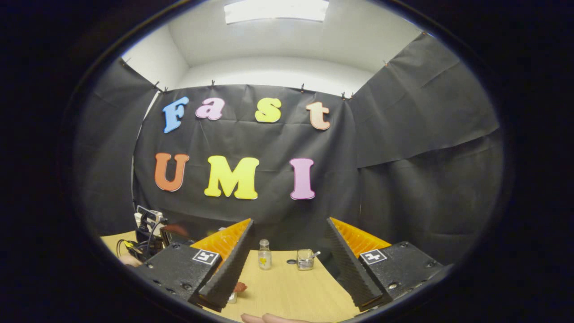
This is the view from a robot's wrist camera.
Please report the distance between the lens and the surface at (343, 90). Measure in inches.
52.1 in or so.
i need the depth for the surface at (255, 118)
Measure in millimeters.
It's about 1013 mm away.
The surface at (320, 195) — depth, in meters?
Maybe 0.923 m.
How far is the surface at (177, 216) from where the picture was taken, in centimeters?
Somewhere near 71.0 cm.
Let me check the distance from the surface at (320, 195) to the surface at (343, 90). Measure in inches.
Just about 51.0 in.
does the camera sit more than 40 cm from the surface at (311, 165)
Yes.
